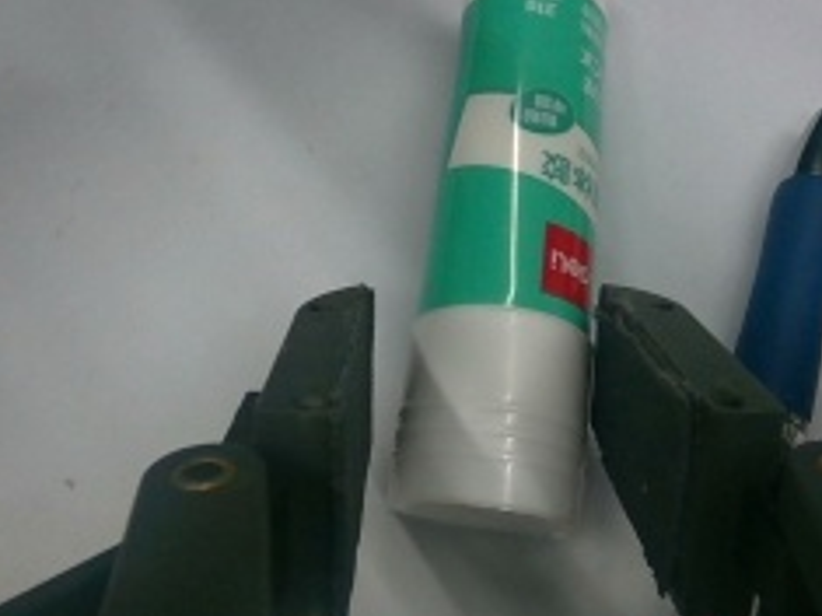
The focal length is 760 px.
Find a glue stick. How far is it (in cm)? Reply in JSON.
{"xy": [515, 215], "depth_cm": 10.3}
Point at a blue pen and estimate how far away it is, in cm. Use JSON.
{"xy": [785, 281], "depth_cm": 11.1}
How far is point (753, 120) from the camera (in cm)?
13.2
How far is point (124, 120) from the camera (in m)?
0.15
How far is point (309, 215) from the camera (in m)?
0.14
